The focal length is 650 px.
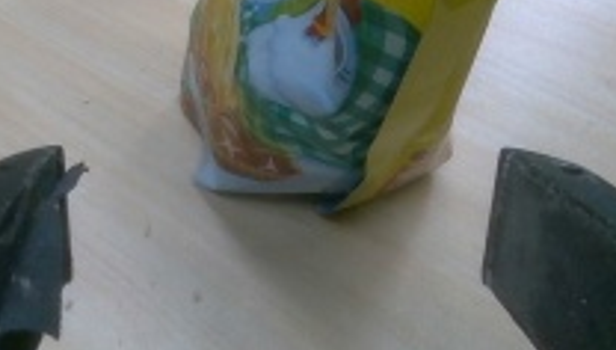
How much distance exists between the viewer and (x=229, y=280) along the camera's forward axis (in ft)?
0.55

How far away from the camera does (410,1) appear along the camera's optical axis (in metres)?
0.12

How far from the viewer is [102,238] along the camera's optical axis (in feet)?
0.57

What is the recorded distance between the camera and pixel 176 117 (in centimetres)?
20.6

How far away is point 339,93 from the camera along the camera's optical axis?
0.451ft

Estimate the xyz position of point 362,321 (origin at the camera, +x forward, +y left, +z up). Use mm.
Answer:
(165, -13, -36)

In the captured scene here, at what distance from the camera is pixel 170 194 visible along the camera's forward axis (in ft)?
0.61

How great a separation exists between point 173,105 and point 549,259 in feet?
0.47

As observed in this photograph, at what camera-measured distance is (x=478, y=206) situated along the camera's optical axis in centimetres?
19.3

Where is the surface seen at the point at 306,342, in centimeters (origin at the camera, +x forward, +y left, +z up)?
(16.0, 0.1, -4.0)

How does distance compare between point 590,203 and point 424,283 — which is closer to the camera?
point 590,203

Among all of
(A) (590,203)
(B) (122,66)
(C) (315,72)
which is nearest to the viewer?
(A) (590,203)

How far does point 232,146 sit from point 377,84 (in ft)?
0.18

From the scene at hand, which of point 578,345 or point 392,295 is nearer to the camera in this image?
point 578,345

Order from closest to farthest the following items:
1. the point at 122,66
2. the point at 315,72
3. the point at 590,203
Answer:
the point at 590,203
the point at 315,72
the point at 122,66

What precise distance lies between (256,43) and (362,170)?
0.04 meters

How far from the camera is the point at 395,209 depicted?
0.623 ft

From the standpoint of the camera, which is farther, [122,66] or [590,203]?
[122,66]

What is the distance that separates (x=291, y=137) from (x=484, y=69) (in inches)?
4.06

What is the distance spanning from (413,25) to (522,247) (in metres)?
0.04

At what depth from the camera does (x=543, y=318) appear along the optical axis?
94 mm

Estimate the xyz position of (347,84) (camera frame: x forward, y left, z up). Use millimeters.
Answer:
(134, -8, 19)

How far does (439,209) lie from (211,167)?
6.6 centimetres
